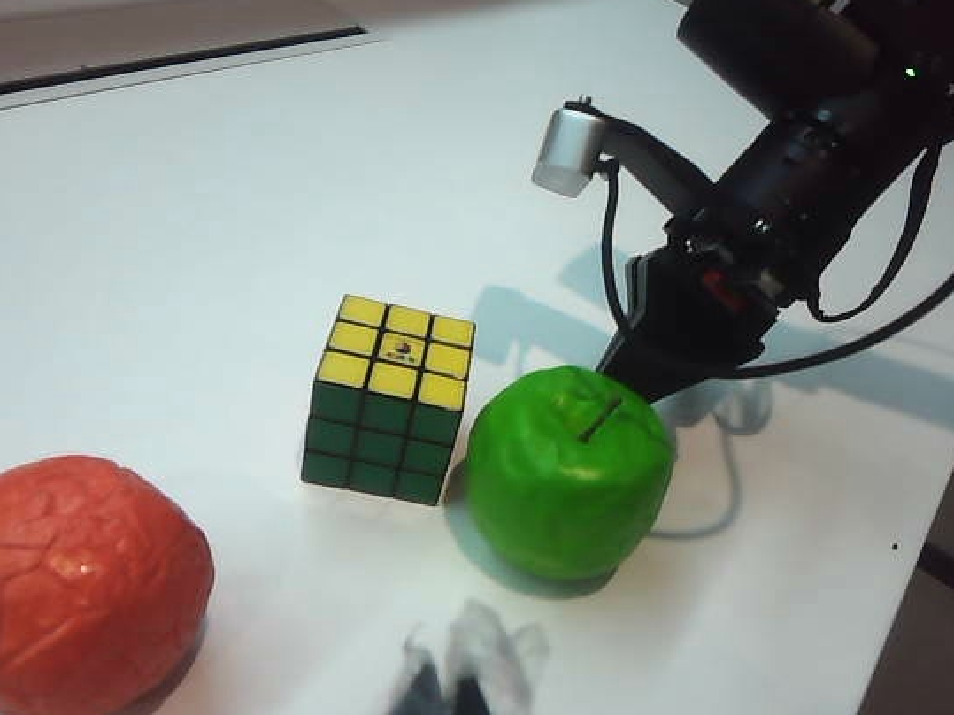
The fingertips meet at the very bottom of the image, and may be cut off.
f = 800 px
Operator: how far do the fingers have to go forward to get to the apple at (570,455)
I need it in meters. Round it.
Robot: Roughly 0.17m.
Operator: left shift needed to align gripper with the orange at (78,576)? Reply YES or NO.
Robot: YES.
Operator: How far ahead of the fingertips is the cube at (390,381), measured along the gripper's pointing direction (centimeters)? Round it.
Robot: Roughly 20cm.
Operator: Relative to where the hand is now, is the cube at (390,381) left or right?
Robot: Left.
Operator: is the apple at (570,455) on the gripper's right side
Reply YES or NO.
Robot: YES.
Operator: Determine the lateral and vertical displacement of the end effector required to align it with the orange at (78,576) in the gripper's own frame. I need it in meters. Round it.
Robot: 0.11m to the left and 0.07m down.
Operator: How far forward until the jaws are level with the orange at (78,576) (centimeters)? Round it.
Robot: Roughly 9cm.
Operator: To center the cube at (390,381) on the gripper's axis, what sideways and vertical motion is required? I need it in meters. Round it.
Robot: 0.04m to the left and 0.07m down.
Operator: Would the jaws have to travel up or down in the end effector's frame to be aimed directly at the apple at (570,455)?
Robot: Down.
